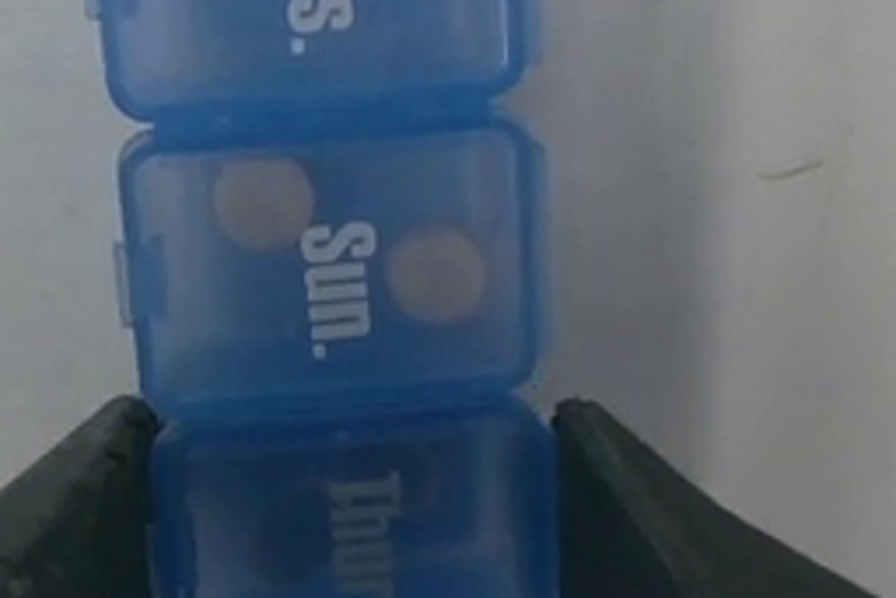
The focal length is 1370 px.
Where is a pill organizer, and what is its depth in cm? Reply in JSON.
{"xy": [320, 547], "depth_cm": 13.3}
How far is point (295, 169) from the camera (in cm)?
12.5
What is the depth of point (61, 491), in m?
0.113
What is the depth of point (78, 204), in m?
0.145
